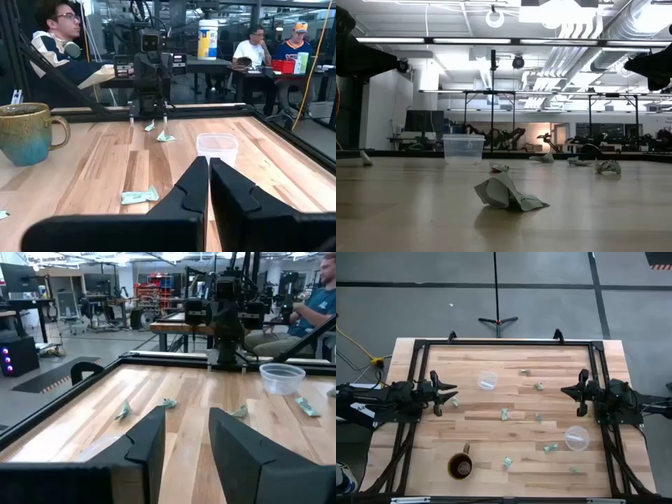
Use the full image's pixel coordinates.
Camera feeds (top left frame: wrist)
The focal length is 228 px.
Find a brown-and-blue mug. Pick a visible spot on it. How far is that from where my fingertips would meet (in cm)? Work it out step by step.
Where the fingertips would meet: at (211, 166), depth ≈ 10.9 cm
Brown-and-blue mug: at (25, 131), depth ≈ 42.3 cm
Ahead = object depth - fingertip depth = 42.3 - 10.9 = 31.4 cm
Right of the fingertips ≈ -31.9 cm
Down from the fingertips ≈ -0.9 cm
Total distance = sqrt(ahead^2 + right^2 + down^2) = sqrt(31.4^2 + (-31.9)^2 + (-0.9)^2) = 44.8 cm
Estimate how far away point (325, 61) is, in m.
3.42
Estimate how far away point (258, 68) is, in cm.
247.9
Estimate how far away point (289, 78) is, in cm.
239.4
